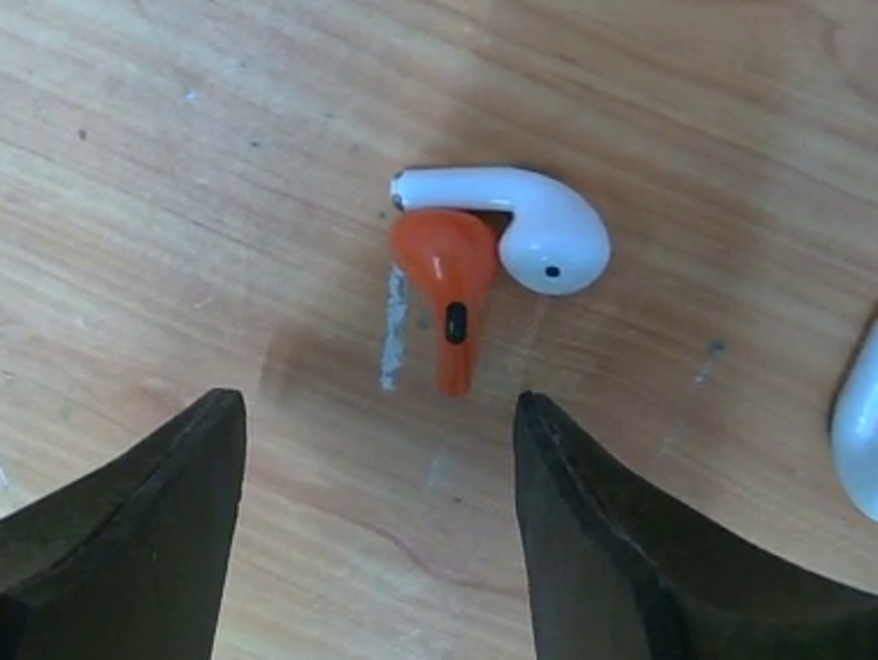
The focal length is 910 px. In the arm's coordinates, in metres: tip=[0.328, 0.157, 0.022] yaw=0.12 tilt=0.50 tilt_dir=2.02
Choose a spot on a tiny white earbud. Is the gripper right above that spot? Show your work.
Tiny white earbud: at (553, 245)
Going straight down, the gripper lands at: (386, 396)
Error right in the picture ≈ 0.027 m
Error up in the picture ≈ 0.032 m
Picture right, in the arm's axes = (cos(yaw), sin(yaw)) = (cos(0.12), sin(0.12)) = (0.993, 0.120)
Picture up, in the arm's axes = (-sin(yaw), cos(yaw)) = (-0.120, 0.993)
Move = error right · picture right + error up · picture up = 0.027 · (0.993, 0.120) + 0.032 · (-0.120, 0.993) = (0.023, 0.035) m
Target = tip + move = (0.328, 0.157) + (0.023, 0.035) = (0.351, 0.192) m
Length of the move = √(0.023² + 0.035²) = 0.042 m
Lined up (within 0.02 m)? 0.042 ≥ 0.02, so no
